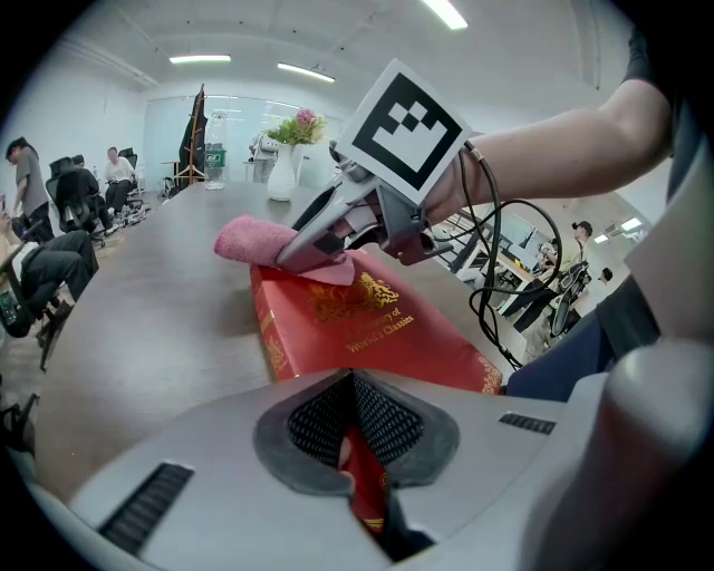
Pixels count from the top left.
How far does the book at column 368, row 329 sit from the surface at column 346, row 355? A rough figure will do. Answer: Approximately 3 centimetres
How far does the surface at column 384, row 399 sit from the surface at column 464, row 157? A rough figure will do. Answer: Approximately 19 centimetres
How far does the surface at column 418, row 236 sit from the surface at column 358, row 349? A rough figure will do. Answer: Approximately 11 centimetres
